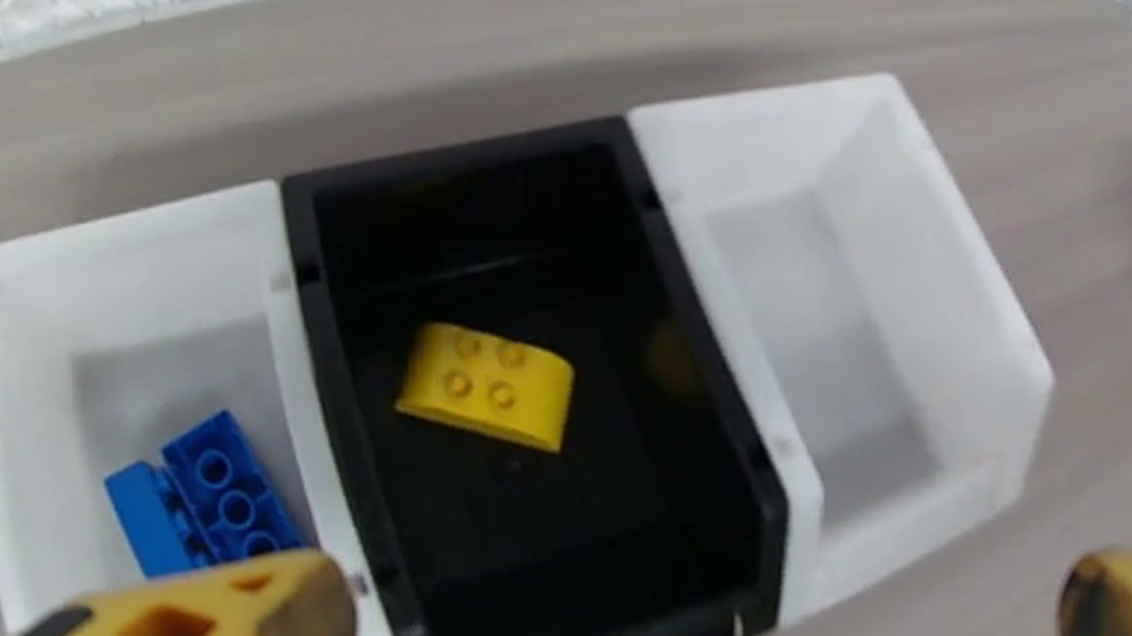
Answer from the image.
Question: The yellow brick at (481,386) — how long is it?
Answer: about 6.0 cm

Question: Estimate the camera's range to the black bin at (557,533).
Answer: about 27.6 cm

